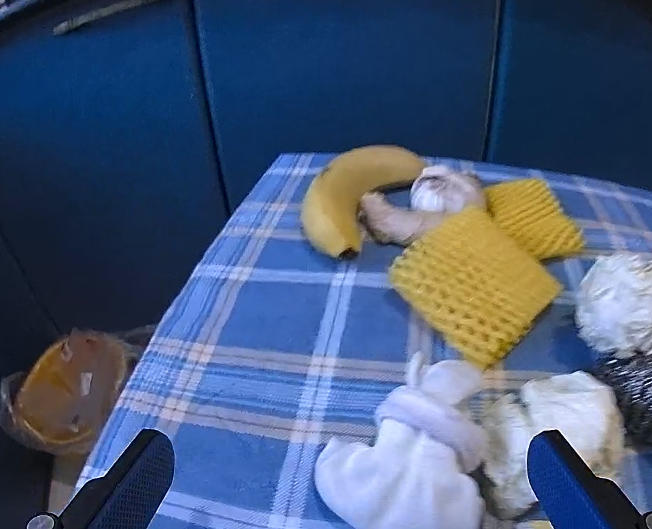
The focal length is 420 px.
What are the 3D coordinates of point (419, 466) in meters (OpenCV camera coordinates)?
(0.031, 0.067, 0.126)

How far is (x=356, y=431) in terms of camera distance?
176 millimetres

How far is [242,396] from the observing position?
0.20m

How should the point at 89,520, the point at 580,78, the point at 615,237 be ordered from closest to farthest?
the point at 89,520
the point at 615,237
the point at 580,78

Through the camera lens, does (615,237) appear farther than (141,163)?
No

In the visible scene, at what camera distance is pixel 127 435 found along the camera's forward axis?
177mm

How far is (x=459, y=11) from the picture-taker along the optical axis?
0.45 m

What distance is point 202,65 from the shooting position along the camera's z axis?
46.1 centimetres

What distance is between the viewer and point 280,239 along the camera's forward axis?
0.975 ft

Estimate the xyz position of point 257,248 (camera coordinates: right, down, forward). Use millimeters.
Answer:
(-47, -12, 291)

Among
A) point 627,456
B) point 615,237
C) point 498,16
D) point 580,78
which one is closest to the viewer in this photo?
point 627,456

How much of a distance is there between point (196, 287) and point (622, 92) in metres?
0.69

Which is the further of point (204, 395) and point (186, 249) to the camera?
point (186, 249)

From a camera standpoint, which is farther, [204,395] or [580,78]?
[580,78]

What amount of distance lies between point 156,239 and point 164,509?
1.632 feet

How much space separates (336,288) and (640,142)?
27.19 inches

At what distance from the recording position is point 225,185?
0.56m

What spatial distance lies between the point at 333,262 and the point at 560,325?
0.15m

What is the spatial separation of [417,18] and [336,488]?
1.683ft

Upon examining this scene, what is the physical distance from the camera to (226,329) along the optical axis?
232 mm

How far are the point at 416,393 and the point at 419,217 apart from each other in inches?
6.10

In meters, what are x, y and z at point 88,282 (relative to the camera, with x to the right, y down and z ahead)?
(-0.389, 0.020, 0.612)

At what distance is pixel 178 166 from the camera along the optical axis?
53.0 cm
